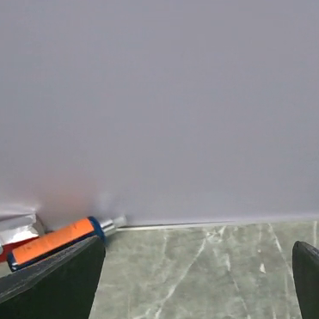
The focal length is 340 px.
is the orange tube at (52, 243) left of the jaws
yep
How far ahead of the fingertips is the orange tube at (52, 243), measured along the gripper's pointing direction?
Close to 7.6 inches.
